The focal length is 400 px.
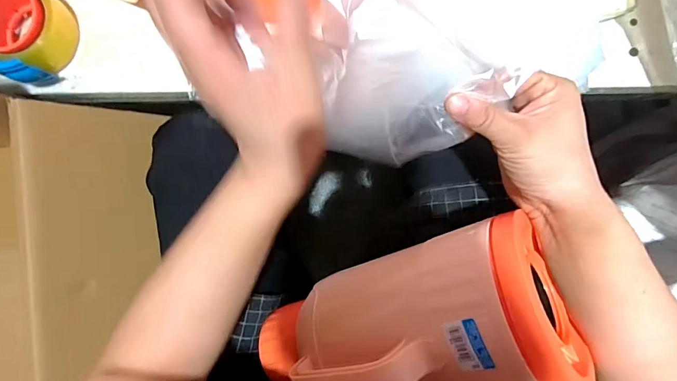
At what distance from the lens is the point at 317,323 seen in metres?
0.354

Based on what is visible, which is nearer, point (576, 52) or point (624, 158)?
point (576, 52)

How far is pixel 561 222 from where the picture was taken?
0.967ft

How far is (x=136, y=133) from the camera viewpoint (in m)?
0.522

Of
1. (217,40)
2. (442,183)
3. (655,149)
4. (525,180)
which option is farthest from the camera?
(655,149)

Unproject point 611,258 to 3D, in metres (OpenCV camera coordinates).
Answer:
(0.190, 0.048, 0.285)

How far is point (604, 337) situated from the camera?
0.992 ft

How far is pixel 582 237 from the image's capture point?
0.946ft

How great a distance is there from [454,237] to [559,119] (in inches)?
4.32

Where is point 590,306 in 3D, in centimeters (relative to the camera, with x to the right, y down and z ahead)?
(18.7, 8.7, 30.4)

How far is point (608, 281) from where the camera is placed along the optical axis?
0.291 m

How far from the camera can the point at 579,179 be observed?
278 millimetres

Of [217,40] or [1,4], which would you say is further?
[1,4]

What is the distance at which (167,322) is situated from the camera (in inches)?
10.79

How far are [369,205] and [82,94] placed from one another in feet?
2.471

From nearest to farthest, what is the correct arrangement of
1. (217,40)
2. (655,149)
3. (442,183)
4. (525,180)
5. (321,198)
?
(217,40) < (525,180) < (442,183) < (655,149) < (321,198)

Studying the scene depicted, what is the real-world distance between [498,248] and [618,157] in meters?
0.765

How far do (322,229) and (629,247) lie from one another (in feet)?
2.756

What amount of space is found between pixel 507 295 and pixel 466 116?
12.4 centimetres

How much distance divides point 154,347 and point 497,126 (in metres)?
0.288

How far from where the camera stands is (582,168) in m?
0.281

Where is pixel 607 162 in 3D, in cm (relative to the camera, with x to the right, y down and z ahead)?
(57.0, -6.0, 87.3)

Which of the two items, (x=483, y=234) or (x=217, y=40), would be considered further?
(x=483, y=234)
